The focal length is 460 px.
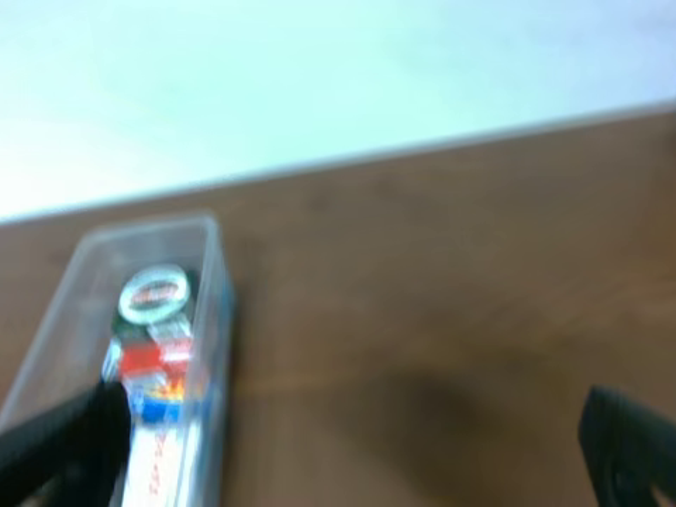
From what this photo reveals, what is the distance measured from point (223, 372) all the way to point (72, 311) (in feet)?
0.441

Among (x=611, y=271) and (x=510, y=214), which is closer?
(x=611, y=271)

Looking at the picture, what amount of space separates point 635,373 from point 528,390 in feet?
0.298

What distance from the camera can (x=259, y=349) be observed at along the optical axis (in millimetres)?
439

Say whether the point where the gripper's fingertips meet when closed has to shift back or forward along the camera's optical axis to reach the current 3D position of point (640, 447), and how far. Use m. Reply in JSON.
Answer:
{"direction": "back", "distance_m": 0.021}

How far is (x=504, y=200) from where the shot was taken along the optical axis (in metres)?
0.550

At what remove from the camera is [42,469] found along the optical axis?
0.072 m

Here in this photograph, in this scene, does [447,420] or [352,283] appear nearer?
[447,420]

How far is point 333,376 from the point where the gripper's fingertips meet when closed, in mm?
322

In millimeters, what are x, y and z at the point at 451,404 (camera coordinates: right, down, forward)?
(94, 125, 374)

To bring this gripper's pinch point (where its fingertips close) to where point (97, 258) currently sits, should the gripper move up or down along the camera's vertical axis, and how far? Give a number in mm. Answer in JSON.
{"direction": "up", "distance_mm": 30}

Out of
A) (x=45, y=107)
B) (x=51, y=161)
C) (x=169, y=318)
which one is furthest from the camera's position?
(x=51, y=161)

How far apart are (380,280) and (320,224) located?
0.400ft

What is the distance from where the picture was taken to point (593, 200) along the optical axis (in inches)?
20.81

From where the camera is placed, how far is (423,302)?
455 mm

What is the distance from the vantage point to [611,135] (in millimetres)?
619

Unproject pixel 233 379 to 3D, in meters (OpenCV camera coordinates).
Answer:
(-0.095, 0.115, 0.419)

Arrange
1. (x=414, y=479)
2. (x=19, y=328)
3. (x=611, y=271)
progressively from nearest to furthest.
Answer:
1. (x=414, y=479)
2. (x=611, y=271)
3. (x=19, y=328)

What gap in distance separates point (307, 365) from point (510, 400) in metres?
0.177

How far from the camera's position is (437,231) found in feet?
1.725

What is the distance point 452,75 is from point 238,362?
1.380 ft

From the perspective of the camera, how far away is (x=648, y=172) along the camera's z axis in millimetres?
552

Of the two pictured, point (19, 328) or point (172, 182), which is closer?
point (19, 328)

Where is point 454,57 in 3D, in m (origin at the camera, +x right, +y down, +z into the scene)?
(0.141, -0.238, 0.546)

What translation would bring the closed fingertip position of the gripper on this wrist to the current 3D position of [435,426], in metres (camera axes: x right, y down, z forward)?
(0.075, 0.104, 0.268)

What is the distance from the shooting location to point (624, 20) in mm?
531

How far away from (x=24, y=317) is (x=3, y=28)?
308 millimetres
